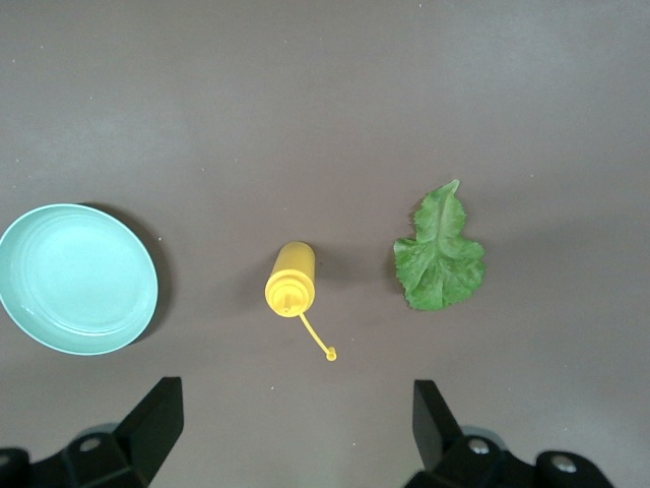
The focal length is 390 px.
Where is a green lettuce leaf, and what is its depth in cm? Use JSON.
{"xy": [440, 254], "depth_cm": 50.4}
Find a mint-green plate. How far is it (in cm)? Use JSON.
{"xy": [76, 278], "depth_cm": 50.3}
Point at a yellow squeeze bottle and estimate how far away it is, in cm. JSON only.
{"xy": [290, 280], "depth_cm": 36.4}
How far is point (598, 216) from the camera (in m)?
0.51
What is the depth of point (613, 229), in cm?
51.0
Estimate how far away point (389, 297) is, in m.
0.53
